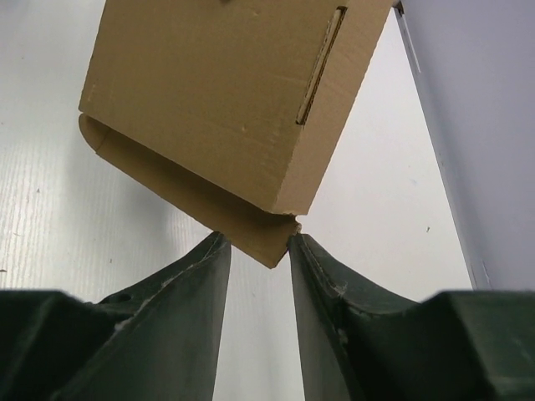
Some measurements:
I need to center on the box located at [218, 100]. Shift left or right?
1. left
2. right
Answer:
1. left
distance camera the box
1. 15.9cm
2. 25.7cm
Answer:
1. 15.9cm
